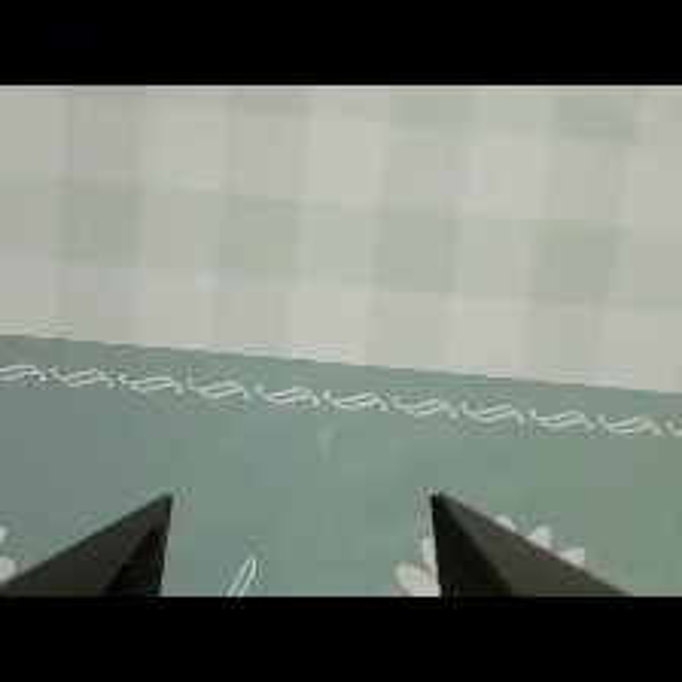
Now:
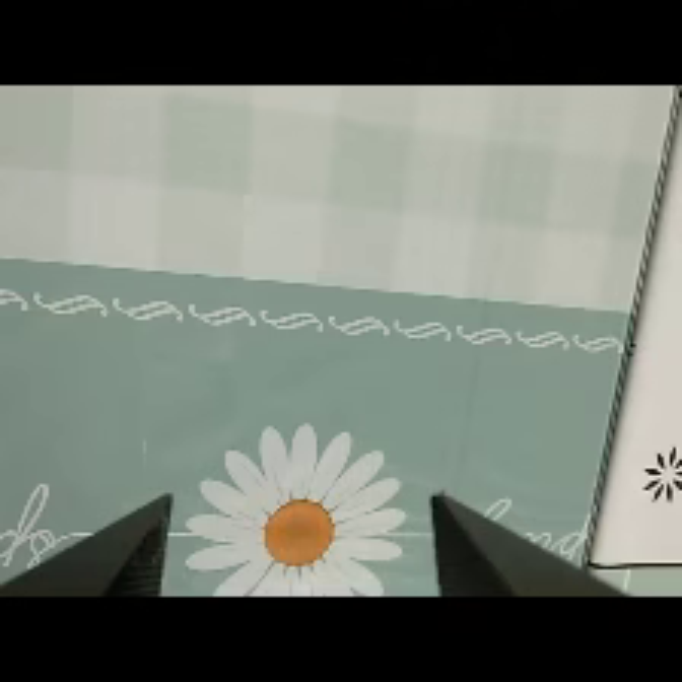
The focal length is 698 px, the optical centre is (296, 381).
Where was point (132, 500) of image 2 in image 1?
[331, 579]
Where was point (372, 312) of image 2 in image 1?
[573, 405]
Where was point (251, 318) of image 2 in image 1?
[449, 409]
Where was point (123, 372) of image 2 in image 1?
[328, 457]
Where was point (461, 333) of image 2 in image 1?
[671, 428]
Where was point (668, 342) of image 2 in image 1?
out of view
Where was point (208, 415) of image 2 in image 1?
[406, 501]
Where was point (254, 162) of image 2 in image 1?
[456, 264]
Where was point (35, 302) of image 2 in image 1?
[254, 392]
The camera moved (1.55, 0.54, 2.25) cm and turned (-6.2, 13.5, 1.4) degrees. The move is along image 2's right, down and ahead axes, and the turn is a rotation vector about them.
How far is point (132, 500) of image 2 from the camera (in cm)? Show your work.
Same point in image 1: (331, 579)
Lens distortion: small
With the camera's turn undone = (331, 579) rotated by (6.2, -13.5, -1.4) degrees = (170, 503)
Shift in x = 170 − 132 = 38 px
Pixels from centre = 170 − 296 = -126 px
Depth = (focal length × move right − pixels from centre × move ahead) ÷ shift = (698 × 1.55 − (-126) × 2.25) ÷ 38 = (1081.9 − (-283.5)) ÷ 38 = 1365.4 ÷ 38 = 35.9 cm
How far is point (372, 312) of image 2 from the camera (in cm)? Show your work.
Same point in image 1: (573, 405)
Lens distortion: small
With the camera's turn undone = (573, 405) rotated by (6.2, -13.5, -1.4) degrees = (396, 325)
Shift in x = 396 − 372 = 24 px
Pixels from centre = 396 − 296 = 100 px
Depth = (focal length × move right − pixels from centre × move ahead) ÷ shift = (698 × 1.55 − 100 × 2.25) ÷ 24 = (1081.9 − 225) ÷ 24 = 856.9 ÷ 24 = 35.7 cm
